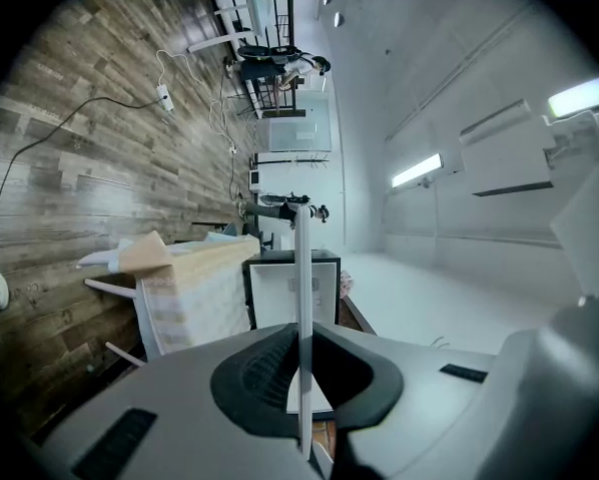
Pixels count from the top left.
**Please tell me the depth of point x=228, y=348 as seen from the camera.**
Approx. 0.063 m

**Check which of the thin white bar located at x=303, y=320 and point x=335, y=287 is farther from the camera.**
Point x=335, y=287

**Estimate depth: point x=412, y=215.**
Approx. 2.570 m

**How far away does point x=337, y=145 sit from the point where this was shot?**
Approx. 3.374 m

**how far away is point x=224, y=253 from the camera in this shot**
Approx. 0.539 m

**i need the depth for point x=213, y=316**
Approx. 0.421 m

